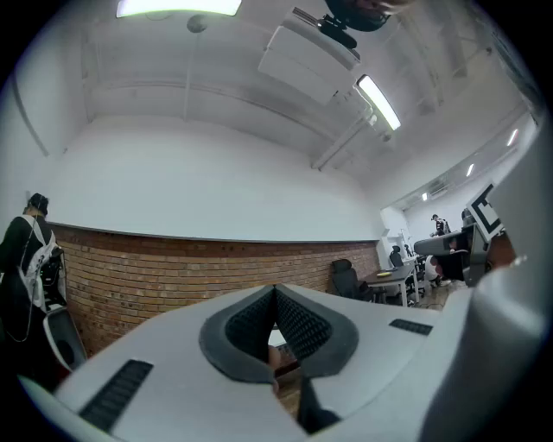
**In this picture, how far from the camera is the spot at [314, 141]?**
Estimated at 6.9 feet.

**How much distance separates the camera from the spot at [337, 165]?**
About 8.7 feet.

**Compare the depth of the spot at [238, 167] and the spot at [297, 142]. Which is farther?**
It would be the spot at [297, 142].

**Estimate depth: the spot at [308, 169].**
It's roughly 7.0 feet from the lens.

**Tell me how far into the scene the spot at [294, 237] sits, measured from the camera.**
Around 4.6 feet.

